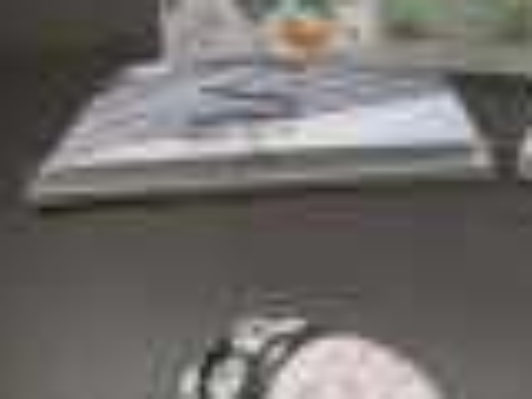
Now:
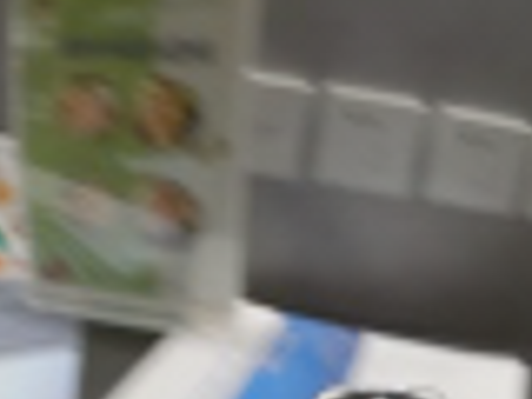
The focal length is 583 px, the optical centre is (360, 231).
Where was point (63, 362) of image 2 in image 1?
[450, 102]
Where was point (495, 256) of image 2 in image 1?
out of view
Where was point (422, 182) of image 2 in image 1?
out of view
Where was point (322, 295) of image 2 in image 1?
out of view
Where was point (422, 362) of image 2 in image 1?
out of view
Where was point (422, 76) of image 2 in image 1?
out of view
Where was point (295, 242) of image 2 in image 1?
out of view
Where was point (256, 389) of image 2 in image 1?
out of view
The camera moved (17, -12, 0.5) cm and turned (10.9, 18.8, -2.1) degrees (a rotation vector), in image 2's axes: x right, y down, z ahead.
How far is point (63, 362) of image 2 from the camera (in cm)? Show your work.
Match in image 1: (450, 102)
Lens distortion: too large to triangulate
Estimated depth: about 42.9 cm
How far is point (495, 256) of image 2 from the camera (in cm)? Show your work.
Match in image 1: out of view, so can't triangulate
Estimated depth: about 58.0 cm
